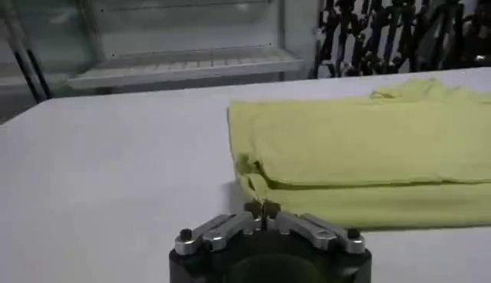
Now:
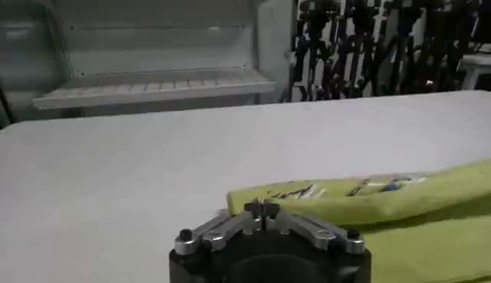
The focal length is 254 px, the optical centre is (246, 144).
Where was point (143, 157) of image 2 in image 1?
[158, 131]
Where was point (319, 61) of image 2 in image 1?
[350, 36]
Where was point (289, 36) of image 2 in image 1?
[316, 11]
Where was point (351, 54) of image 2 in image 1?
[387, 27]
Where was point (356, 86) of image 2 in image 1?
[391, 64]
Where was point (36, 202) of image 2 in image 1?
[59, 169]
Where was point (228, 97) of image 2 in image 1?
[253, 77]
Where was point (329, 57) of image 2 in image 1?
[361, 31]
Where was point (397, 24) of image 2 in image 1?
out of view
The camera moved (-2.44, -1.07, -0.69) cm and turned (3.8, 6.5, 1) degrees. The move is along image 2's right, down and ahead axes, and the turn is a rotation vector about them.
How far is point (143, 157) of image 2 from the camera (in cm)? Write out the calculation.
In image 1: (158, 131)
Lens distortion: small
With the camera's turn undone = (158, 131) rotated by (-3.8, -6.5, -1) degrees = (124, 150)
Parallax in x = 124 − 143 = -19 px
Pixels from centre = 124 − 246 = -122 px
Depth = (focal length × move right − pixels from centre × move ahead) ÷ parallax = (254 × (-2.44) − (-122) × (-0.69)) ÷ (-19) = (-619.76 − 84.18) ÷ (-19) = -703.94 ÷ (-19) = 37.0 cm
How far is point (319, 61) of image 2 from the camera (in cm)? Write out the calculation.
In image 1: (350, 36)
Lens distortion: small
With the camera's turn undone = (350, 36) rotated by (-3.8, -6.5, -1) degrees = (314, 58)
Parallax in x = 314 − 319 = -5 px, too small to triangulate
Estimated depth ≈ 114.9 cm
